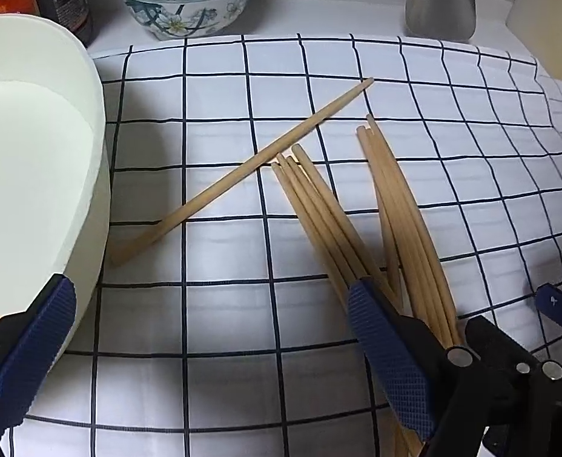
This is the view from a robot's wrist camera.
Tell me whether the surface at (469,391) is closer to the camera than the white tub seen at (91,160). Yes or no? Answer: Yes
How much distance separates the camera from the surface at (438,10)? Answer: 29.7 centimeters
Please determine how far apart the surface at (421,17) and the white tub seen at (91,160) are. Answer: 33.0 centimeters
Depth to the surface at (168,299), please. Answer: 18.9 centimeters
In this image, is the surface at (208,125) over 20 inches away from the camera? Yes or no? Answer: No
